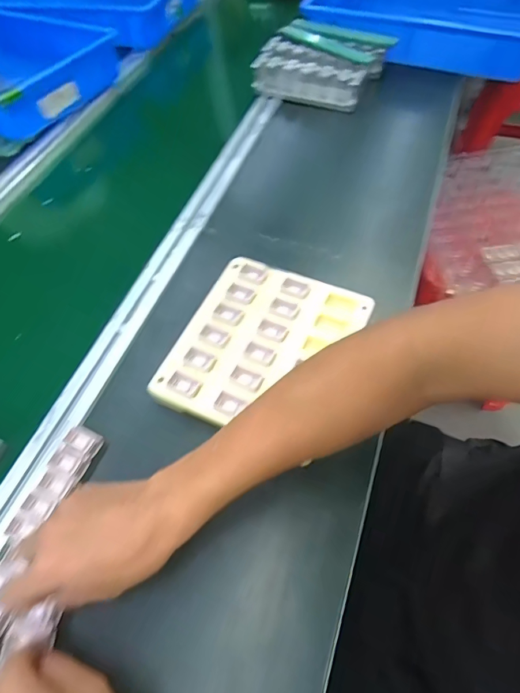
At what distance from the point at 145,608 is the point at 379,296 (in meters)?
0.67

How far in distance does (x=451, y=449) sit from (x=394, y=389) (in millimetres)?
265

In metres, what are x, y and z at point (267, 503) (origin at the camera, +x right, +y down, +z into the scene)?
(0.008, 0.155, 0.392)

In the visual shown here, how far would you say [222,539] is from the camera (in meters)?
0.36

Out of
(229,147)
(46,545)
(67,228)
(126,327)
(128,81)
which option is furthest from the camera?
(67,228)

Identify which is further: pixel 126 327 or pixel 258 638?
pixel 126 327

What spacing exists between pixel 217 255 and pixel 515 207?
69.8 centimetres

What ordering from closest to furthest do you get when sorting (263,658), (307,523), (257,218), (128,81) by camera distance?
(263,658), (307,523), (257,218), (128,81)

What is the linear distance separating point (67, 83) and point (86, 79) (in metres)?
0.04

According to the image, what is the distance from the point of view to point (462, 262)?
2.634 feet

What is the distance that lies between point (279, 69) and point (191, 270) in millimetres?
447

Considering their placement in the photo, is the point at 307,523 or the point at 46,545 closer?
the point at 46,545

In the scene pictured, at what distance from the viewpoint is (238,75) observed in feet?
3.76

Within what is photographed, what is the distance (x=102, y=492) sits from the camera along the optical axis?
0.31m

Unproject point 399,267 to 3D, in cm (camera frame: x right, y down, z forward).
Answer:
(28.4, -16.1, 80.5)

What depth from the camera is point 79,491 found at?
0.31 metres

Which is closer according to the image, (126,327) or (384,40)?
(126,327)

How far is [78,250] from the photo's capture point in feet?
3.30

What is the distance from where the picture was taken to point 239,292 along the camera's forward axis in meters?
0.46

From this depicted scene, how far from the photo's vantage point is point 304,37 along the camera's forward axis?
726 millimetres

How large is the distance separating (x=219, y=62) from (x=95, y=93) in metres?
0.47

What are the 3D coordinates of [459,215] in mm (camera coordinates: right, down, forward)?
(428, -282, 852)

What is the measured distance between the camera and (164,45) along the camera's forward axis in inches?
35.43
